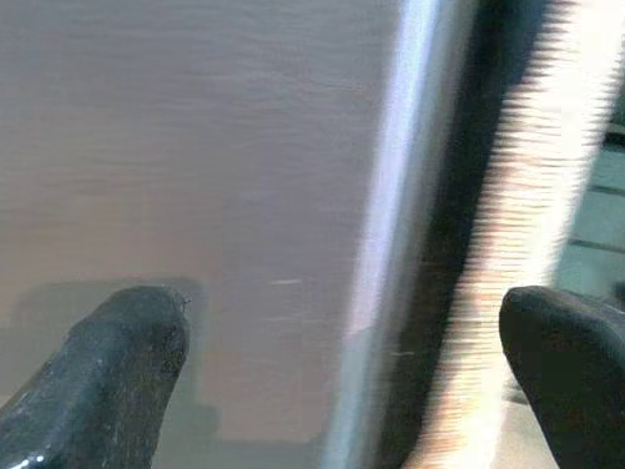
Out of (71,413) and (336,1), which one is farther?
(336,1)

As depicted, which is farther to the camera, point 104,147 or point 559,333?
point 104,147

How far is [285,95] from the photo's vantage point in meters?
0.115

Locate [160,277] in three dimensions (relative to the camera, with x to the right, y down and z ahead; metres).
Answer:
(-0.041, 0.012, 0.137)

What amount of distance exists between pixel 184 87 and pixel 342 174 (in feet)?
0.135

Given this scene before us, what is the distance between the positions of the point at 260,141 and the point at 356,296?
0.046 metres

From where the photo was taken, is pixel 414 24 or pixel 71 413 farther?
pixel 414 24

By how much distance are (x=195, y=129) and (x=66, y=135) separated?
33mm

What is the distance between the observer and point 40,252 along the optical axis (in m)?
0.140

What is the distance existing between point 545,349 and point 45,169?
4.82 inches

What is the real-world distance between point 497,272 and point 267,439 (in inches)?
3.30

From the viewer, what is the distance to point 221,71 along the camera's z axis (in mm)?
114

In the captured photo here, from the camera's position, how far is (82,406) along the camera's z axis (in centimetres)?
6.0

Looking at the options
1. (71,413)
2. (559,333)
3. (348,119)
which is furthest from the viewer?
(348,119)

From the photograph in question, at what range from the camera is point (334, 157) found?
0.118m

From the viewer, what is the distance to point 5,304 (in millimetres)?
150

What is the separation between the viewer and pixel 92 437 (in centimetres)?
6.0

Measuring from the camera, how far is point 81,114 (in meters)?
0.122

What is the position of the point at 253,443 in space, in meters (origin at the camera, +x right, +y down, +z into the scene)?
(-0.018, 0.065, 0.154)

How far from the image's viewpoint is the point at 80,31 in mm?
115

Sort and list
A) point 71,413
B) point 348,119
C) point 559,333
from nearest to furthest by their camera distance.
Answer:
point 71,413 < point 559,333 < point 348,119

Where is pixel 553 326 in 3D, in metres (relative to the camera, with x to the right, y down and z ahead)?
(0.040, 0.015, 0.085)

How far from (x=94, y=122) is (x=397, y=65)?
0.072 m
